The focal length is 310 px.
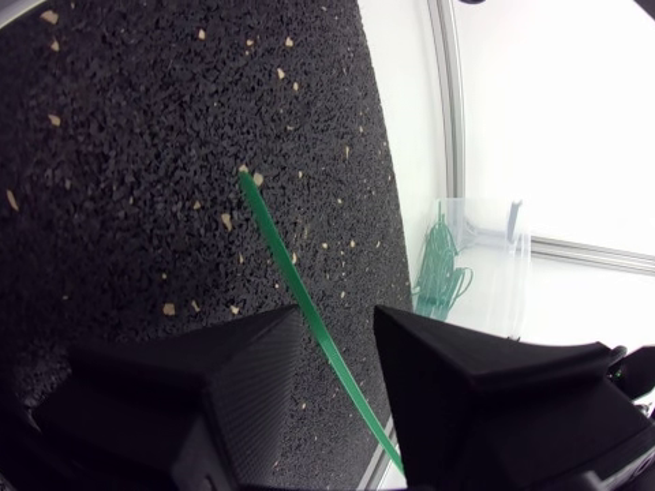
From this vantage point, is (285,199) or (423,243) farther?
(423,243)

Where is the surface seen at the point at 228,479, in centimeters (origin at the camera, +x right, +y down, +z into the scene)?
(-2.0, 4.7, 4.7)

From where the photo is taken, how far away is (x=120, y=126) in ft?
0.22

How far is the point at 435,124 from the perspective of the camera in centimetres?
48.9

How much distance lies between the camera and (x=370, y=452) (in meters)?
0.41

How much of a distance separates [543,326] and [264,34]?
769 mm

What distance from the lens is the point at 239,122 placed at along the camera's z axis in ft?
0.35

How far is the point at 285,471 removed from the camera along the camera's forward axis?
0.590 feet

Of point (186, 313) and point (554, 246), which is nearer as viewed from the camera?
point (186, 313)

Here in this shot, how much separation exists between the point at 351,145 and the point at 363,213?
54mm

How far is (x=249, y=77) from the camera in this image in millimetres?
105

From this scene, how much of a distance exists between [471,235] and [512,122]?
275 mm

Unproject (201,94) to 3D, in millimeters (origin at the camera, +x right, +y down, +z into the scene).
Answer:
(-43, -50, 89)

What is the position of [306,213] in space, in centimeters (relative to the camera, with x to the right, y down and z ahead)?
(-1.1, -1.6, 15.8)

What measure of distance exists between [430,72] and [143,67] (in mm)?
462

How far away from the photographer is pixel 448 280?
43.5 centimetres

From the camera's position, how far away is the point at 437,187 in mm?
551

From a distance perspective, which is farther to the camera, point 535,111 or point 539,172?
point 539,172

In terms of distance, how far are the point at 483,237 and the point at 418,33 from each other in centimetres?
33.1

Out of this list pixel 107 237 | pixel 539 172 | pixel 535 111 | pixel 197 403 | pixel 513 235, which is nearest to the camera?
pixel 197 403

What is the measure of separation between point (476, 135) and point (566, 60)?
0.874ft

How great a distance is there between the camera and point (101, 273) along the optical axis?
2.76 inches

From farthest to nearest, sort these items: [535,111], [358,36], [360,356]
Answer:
1. [535,111]
2. [360,356]
3. [358,36]
